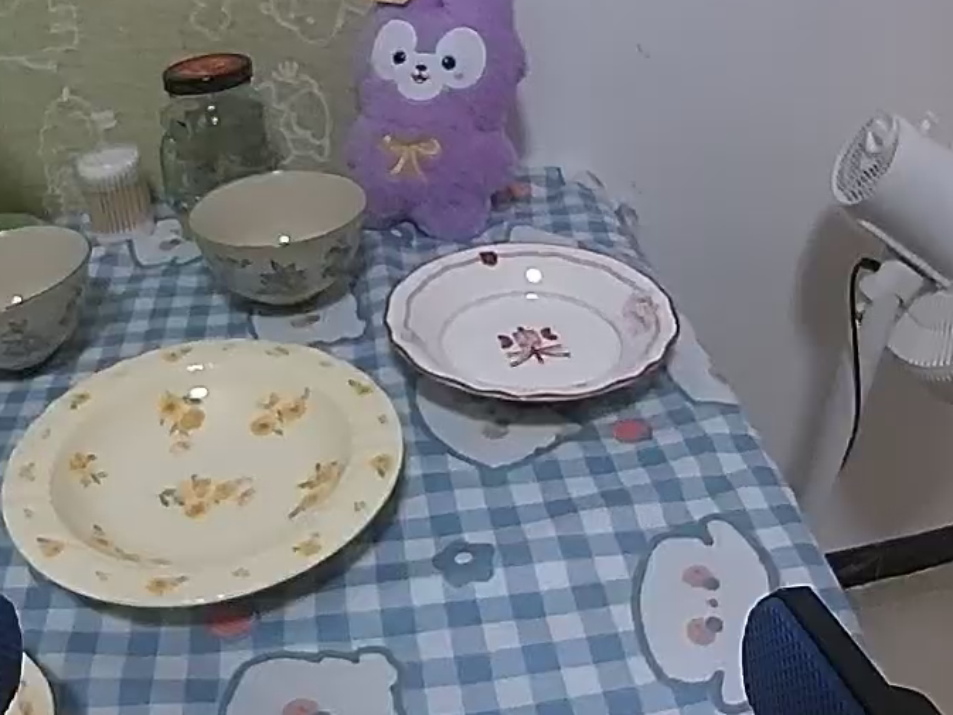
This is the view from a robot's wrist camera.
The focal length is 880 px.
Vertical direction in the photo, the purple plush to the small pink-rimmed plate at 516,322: down.
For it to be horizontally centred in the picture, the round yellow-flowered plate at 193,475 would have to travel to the right.
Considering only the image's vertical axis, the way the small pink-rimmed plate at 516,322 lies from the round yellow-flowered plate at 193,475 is up.
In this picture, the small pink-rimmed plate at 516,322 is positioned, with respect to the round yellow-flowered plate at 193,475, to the right.
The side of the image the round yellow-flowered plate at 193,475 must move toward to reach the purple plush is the right.
